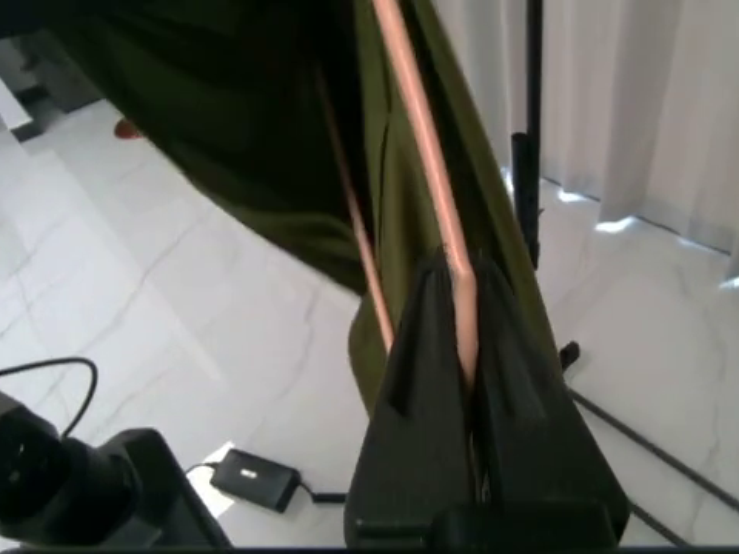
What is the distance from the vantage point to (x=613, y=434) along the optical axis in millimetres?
1119

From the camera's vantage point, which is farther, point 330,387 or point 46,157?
point 46,157

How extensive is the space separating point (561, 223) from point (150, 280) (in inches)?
57.95

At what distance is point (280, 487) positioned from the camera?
117.7 cm

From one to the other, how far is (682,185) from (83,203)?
7.973ft

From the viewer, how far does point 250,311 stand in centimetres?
164.1

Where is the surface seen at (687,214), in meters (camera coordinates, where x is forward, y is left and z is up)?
(1.418, -0.960, 0.189)

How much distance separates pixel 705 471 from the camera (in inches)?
39.87

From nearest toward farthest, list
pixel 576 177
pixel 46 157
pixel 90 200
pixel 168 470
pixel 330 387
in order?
pixel 168 470 < pixel 330 387 < pixel 576 177 < pixel 90 200 < pixel 46 157

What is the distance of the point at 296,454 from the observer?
1267 mm

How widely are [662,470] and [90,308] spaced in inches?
72.75

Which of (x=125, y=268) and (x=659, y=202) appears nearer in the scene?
(x=659, y=202)

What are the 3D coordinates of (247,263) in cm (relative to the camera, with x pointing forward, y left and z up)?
(181.0, 43.0, 4.6)

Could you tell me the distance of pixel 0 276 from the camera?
2126 millimetres

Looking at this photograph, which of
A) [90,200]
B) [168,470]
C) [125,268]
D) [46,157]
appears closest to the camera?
[168,470]

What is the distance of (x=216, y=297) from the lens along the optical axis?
1723 millimetres

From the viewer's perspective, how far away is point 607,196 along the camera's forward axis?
1.52 metres

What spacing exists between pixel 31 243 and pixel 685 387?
250.4 cm

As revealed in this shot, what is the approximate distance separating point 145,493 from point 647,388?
1141mm

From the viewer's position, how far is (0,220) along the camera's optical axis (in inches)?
96.20

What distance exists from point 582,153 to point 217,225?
4.505 feet

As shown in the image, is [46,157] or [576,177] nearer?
[576,177]

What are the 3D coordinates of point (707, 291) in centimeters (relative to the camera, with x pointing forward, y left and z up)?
(131.7, -95.2, -4.1)
